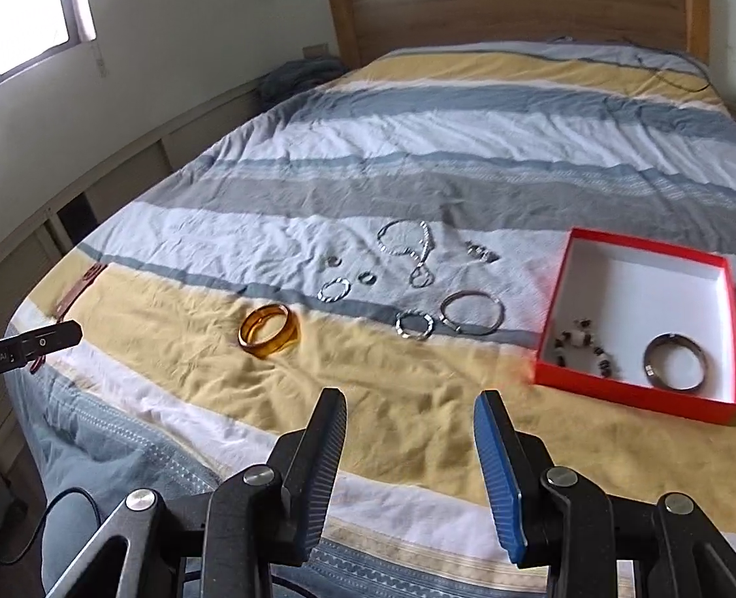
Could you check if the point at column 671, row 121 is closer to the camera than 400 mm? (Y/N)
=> N
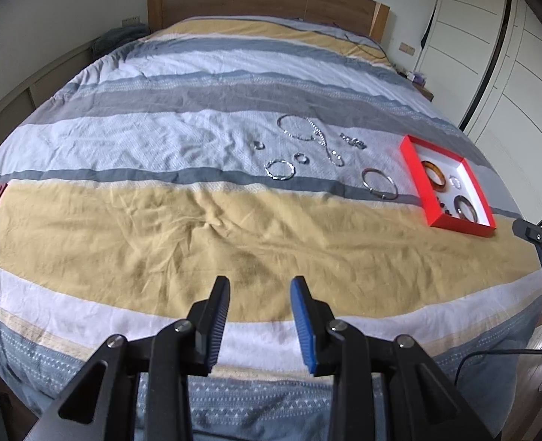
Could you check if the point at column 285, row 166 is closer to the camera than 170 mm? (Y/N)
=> N
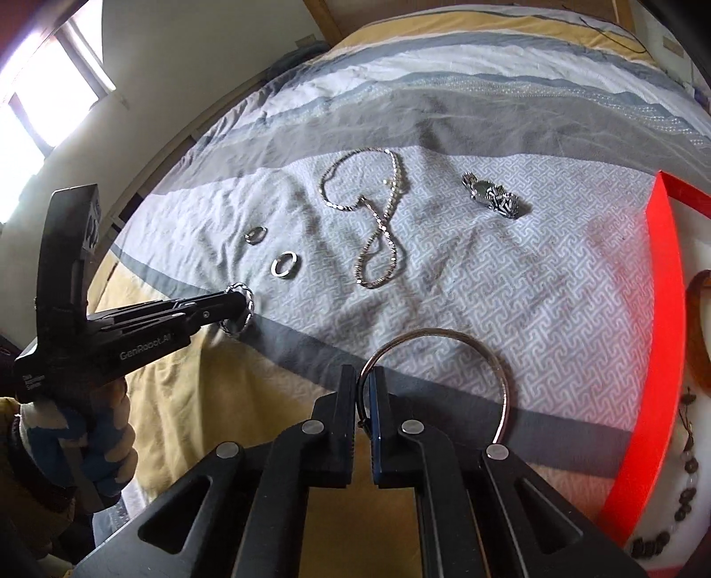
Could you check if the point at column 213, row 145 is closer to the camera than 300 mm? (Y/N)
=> N
